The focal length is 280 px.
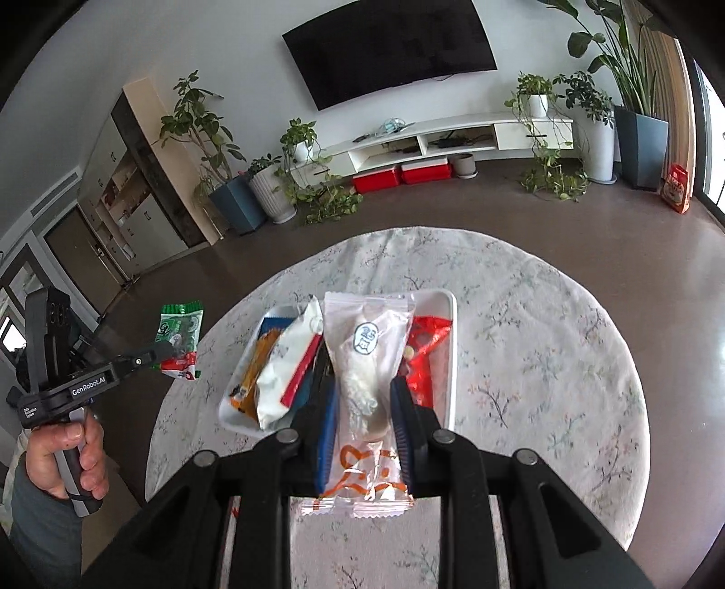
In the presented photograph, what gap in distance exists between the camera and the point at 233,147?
191.0cm

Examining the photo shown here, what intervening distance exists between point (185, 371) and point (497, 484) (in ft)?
0.837

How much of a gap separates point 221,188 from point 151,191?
1.360 metres

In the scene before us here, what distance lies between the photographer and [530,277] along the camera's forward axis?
31.6 centimetres

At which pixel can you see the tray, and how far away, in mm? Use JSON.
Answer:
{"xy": [449, 358], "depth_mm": 251}

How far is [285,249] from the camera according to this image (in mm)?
1846

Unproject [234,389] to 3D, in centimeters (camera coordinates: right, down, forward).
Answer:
(-16.7, 9.7, 32.4)

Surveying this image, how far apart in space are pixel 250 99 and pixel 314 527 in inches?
105.98

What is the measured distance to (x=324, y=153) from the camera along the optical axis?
1802 mm

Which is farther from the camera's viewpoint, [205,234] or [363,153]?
[205,234]

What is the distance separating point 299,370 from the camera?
29.4cm

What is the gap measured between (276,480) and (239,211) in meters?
2.610

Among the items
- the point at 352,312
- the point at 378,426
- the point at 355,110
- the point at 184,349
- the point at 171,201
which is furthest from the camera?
the point at 171,201

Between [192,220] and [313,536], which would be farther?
[192,220]

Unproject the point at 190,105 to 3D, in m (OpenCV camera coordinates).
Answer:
(-1.618, -1.951, 1.644)

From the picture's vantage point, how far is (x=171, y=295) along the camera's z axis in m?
2.319

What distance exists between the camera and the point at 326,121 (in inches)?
70.37

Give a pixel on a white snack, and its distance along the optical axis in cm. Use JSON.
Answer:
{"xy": [367, 363], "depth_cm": 12.1}

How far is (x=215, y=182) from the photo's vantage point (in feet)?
7.277
